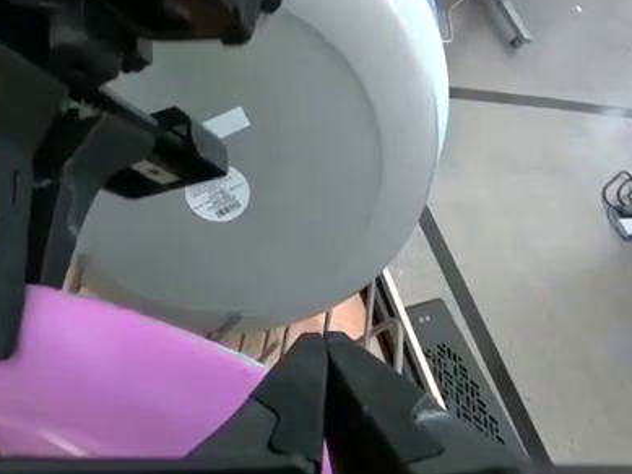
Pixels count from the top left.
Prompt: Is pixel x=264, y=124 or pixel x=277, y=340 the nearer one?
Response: pixel x=264, y=124

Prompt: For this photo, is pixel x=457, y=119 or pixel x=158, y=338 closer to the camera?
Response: pixel x=158, y=338

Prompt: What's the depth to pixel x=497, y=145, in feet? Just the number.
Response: 7.3

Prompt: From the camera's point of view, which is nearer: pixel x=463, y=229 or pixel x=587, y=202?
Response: pixel x=463, y=229

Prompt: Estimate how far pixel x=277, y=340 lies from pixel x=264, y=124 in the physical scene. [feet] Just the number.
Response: 0.7

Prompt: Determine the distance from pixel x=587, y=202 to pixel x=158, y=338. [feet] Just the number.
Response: 7.9

